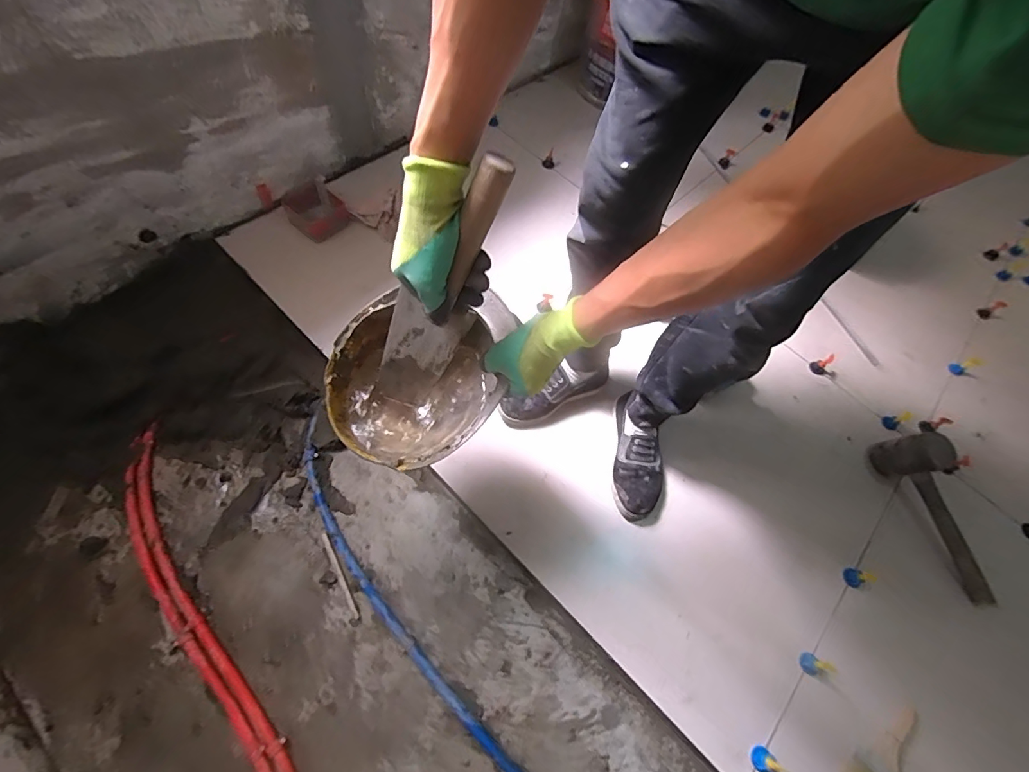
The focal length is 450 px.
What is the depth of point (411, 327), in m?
0.469
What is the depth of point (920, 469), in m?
0.837
